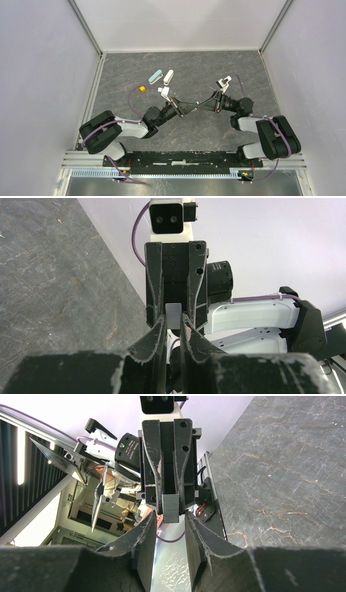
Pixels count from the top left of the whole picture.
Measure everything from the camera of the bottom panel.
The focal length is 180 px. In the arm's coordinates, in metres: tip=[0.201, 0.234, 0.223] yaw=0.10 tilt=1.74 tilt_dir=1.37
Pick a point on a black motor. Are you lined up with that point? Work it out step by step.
Black motor: at (128, 447)
Where the gripper would land if lowered straight down: (170, 514)
Gap right in the image ≈ -0.027 m
Gap up in the image ≈ 0.164 m
Image right, in the arm's axes = (cos(yaw), sin(yaw)) = (cos(0.10), sin(0.10)) = (0.995, 0.100)
Image up, in the arm's axes = (-sin(yaw), cos(yaw)) = (-0.100, 0.995)
Move = gap right × image right + gap up × image up = -0.027 × (0.995, 0.100) + 0.164 × (-0.100, 0.995) = (-0.043, 0.160) m
Goal = tip + move = (0.201, 0.234) + (-0.043, 0.160) = (0.158, 0.394) m
Length of the move = √((-0.043)² + 0.160²) = 0.166 m
Lined up (within 0.02 m)? 0.166 ≥ 0.02, so no
